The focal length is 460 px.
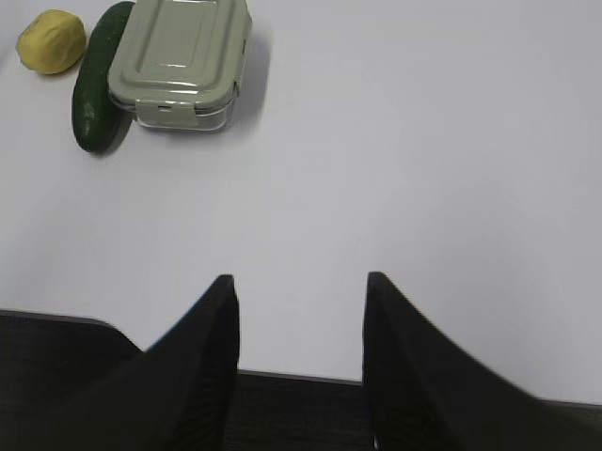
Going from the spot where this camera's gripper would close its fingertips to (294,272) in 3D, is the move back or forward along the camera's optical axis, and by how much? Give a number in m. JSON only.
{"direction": "forward", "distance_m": 0.225}

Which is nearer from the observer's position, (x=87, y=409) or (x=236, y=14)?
(x=87, y=409)

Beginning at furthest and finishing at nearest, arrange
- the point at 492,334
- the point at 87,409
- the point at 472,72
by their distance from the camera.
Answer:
the point at 472,72
the point at 492,334
the point at 87,409

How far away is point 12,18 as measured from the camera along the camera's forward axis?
48.5 centimetres

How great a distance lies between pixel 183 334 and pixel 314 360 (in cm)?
24.3

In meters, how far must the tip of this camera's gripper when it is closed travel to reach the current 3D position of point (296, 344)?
0.21

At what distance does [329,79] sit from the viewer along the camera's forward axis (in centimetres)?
44.3

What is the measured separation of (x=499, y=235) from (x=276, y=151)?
195mm

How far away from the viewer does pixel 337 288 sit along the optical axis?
0.34 m

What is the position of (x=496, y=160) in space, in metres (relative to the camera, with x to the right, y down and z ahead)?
(0.165, -0.041, 0.396)

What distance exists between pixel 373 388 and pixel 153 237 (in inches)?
11.40

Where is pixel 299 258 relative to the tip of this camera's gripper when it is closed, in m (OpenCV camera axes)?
(-0.002, 0.013, 0.230)

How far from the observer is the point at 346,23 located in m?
0.48

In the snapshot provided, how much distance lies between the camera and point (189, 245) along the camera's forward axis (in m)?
0.36

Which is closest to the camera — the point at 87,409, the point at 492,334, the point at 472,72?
the point at 87,409

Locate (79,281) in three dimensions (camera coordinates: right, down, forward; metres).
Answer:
(-0.165, 0.054, 0.343)

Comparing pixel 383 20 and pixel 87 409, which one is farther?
pixel 383 20

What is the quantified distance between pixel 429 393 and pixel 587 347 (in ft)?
1.03

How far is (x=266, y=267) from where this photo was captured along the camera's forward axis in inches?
13.70

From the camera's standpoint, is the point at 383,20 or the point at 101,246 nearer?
the point at 101,246

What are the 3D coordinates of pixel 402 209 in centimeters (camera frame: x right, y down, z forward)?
(8.0, 0.0, 37.3)

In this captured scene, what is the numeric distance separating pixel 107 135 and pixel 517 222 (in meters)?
0.34

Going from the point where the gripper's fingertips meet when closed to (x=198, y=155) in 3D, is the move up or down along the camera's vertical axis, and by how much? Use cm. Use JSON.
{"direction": "up", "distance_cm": 7.1}

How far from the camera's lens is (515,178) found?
388 mm

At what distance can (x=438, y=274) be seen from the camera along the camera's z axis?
34.5 cm

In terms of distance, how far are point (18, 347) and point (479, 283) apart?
1108mm

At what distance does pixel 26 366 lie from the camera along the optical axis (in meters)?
1.05
